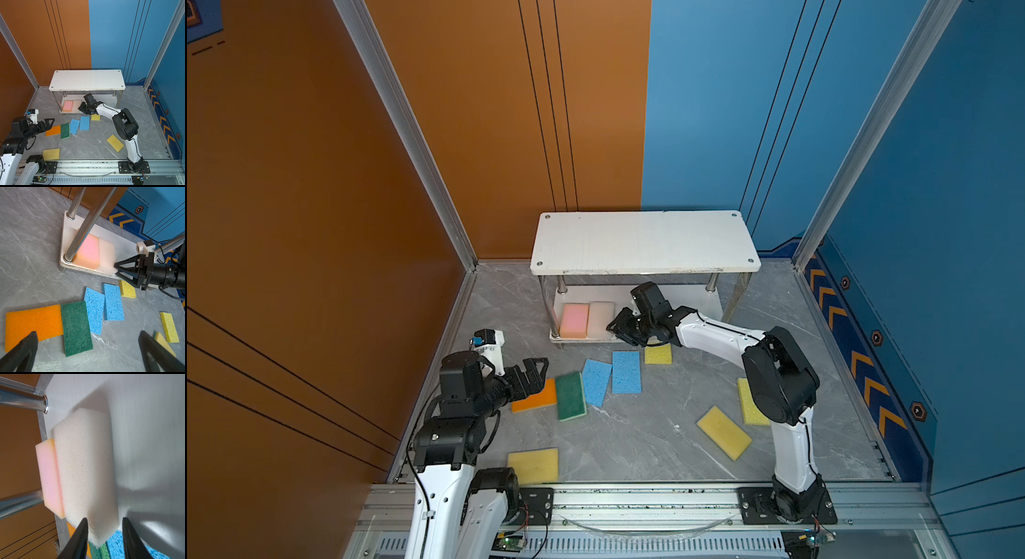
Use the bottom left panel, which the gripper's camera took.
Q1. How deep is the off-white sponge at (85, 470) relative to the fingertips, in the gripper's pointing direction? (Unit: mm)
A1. 16

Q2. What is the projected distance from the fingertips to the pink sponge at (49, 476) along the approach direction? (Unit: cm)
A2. 6.5

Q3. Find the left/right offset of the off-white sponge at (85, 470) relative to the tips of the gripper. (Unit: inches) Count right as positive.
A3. -0.6

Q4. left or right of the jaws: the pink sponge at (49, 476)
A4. left

